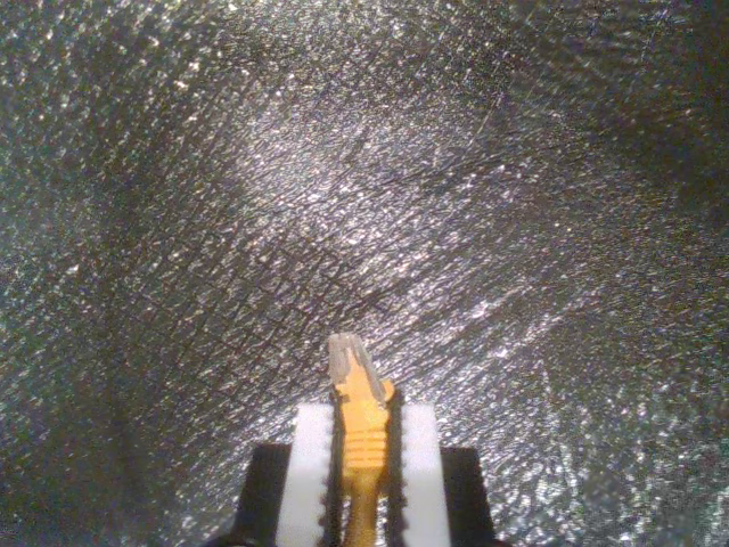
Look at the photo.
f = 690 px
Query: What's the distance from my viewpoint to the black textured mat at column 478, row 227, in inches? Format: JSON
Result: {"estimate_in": 11.8}
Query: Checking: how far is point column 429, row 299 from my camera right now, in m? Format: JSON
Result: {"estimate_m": 0.300}
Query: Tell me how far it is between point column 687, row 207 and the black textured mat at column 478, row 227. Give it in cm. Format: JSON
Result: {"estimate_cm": 9.6}
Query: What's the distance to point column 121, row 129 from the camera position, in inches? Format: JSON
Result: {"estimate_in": 10.8}
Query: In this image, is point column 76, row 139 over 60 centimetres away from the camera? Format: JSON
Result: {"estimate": false}
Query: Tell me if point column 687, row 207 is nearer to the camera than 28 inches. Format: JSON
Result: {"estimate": true}
